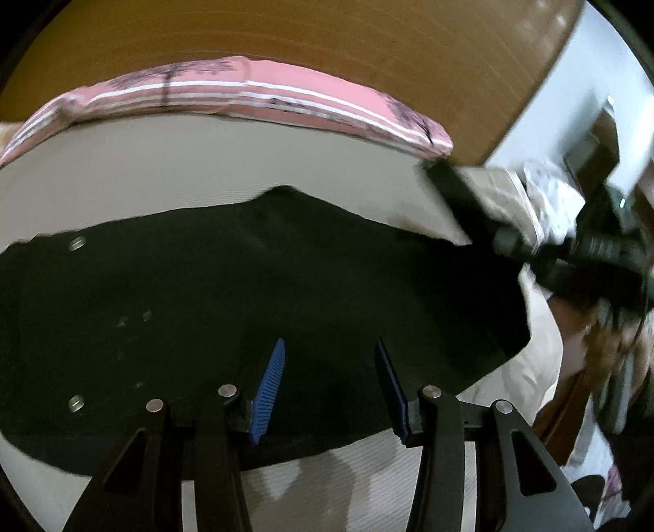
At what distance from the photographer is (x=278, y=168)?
0.31 metres

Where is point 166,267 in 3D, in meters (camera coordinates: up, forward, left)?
(0.008, 0.163, 0.123)

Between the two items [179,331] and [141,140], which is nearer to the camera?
[179,331]

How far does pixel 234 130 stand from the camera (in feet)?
1.11

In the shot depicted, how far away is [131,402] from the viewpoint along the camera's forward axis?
0.10 m

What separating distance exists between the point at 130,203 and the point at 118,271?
99 millimetres

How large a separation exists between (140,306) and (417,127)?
64.1 cm

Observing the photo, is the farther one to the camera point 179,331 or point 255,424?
point 179,331

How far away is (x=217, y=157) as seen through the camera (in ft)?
0.92

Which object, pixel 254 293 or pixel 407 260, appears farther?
pixel 407 260

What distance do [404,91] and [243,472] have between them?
31.64 inches

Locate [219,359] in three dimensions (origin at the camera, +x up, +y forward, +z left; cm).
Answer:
(-5.3, 14.7, 7.0)

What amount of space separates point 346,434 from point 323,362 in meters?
0.06

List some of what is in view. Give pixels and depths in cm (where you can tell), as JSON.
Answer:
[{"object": "beige textured bedspread", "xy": [171, 172], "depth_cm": 23.9}, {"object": "brown wooden headboard", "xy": [327, 37]}, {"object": "white wall", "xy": [572, 98]}, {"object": "pink striped pillow", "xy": [285, 94], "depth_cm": 35.4}]

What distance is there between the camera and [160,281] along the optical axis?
15.6cm

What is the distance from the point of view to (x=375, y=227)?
28.3cm

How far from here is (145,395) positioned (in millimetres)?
111

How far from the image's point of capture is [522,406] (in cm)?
22.5
